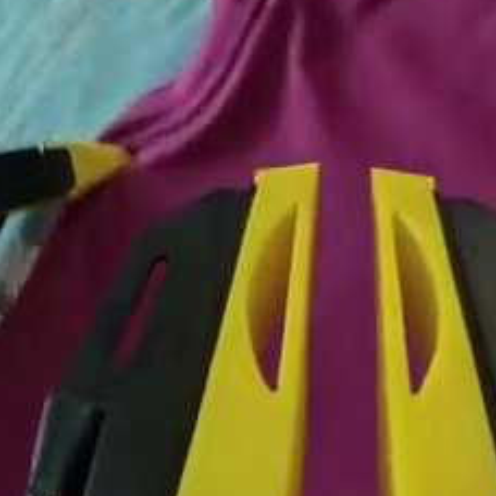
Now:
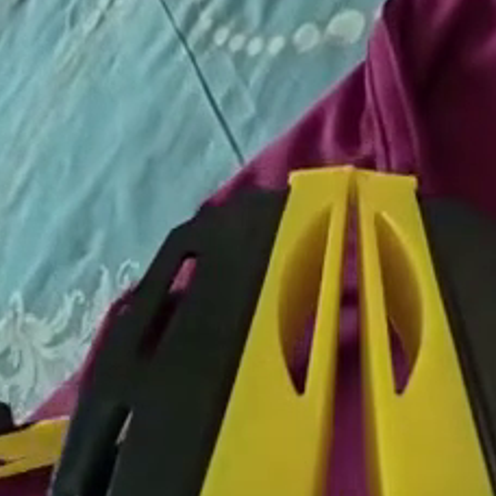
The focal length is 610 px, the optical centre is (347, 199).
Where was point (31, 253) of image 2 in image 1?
hidden
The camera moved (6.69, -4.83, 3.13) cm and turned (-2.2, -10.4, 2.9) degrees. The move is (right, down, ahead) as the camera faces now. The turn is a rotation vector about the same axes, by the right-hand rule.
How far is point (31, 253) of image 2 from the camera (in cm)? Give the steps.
Match in image 1: hidden, so can't triangulate
Estimated depth ≈ 35.6 cm
